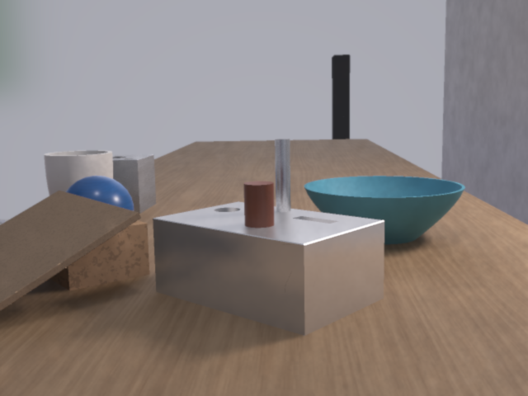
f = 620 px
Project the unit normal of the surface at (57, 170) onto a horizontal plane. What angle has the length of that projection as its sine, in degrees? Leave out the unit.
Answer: 88
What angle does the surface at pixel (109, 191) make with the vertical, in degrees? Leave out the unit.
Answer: 40
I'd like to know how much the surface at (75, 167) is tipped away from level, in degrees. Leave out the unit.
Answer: 89
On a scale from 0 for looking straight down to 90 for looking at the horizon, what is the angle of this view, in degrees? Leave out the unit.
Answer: 81
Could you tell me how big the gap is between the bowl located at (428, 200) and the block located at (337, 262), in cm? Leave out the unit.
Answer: 8.8
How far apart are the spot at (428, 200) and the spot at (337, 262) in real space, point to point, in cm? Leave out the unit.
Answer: 18.7
